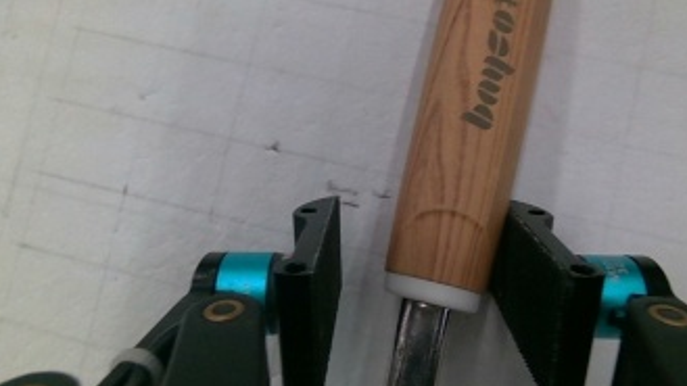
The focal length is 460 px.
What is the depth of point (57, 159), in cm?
11.7
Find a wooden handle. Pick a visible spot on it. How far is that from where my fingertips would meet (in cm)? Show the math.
Where the fingertips would meet: pixel (412, 243), depth ~ 11.4 cm
Wooden handle: pixel (452, 209), depth ~ 8.3 cm
Forward = object depth - fingertip depth = 8.3 - 11.4 = -3.1 cm
Right of the fingertips ~ 0.5 cm
Down from the fingertips ~ -0.8 cm
Distance = sqrt(forward**2 + right**2 + down**2) = sqrt((-3.1)**2 + 0.5**2 + (-0.8)**2) = 3.2 cm
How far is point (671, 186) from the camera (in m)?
0.11
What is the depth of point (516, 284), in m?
0.08
